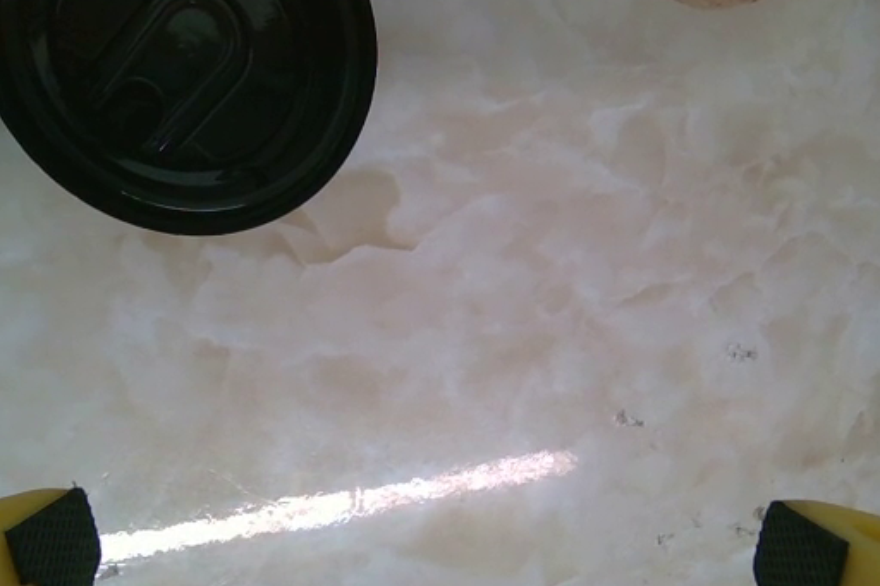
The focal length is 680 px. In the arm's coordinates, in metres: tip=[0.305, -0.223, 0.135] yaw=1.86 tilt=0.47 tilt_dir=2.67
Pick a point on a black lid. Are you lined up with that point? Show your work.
Black lid: pixel (171, 26)
Where the gripper would land: (295, 346)
Error right in the picture ≈ -0.033 m
Error up in the picture ≈ 0.087 m
Picture right, in the arm's axes = (cos(yaw), sin(yaw)) = (cos(1.86), sin(1.86)) = (-0.285, 0.958)
Picture up, in the arm's axes = (-sin(yaw), cos(yaw)) = (-0.958, -0.285)
Move = error right × picture right + error up × picture up = -0.033 × (-0.285, 0.958) + 0.087 × (-0.958, -0.285) = (-0.074, -0.056) m
New position = tip + move = (0.305, -0.223) + (-0.074, -0.056) = (0.231, -0.279) m
Length of the move = √((-0.074)² + (-0.056)²) = 0.093 m
Lined up (within 0.02 m)? 0.093 ≥ 0.02, so no
